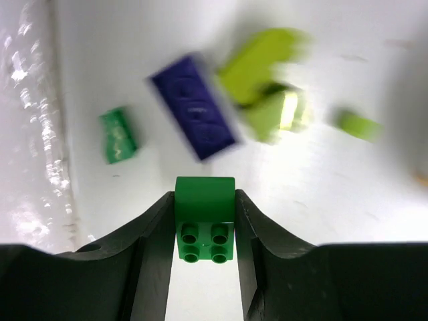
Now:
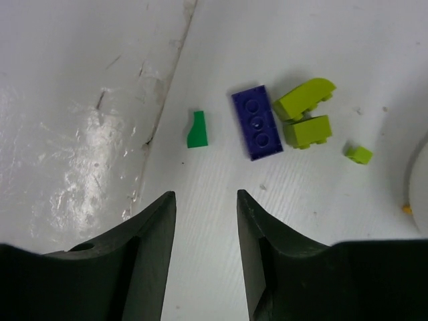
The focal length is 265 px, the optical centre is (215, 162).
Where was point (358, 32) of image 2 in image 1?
out of view
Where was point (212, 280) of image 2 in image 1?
[190, 287]
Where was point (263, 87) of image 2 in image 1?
[193, 57]
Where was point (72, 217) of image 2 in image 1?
hidden
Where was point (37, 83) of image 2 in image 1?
out of view
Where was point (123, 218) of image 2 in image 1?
[69, 246]
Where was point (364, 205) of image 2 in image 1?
[367, 186]
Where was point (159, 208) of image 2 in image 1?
on the gripper
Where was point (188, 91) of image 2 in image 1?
[89, 81]
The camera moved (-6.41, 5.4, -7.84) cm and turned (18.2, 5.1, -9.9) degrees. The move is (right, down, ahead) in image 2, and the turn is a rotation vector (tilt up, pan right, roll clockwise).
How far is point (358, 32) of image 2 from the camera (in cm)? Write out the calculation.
In image 1: out of view, so can't triangulate
Depth ≈ 25.1 cm
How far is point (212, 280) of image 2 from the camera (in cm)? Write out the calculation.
In image 1: (190, 287)
Lens distortion: small
With the camera's turn undone = (190, 287) rotated by (-18.2, -5.1, 9.9) degrees = (121, 406)
Shift in y = 406 - 280 = 126 px
Pixels from centre = 406 - 162 = 244 px
Depth = (focal length × move down - pixels from centre × move ahead) / shift = (265 × 5.4 - 244 × (-7.84)) / 126 = (1431 - (-1912.96)) / 126 = 3343.96 / 126 = 26.5 cm
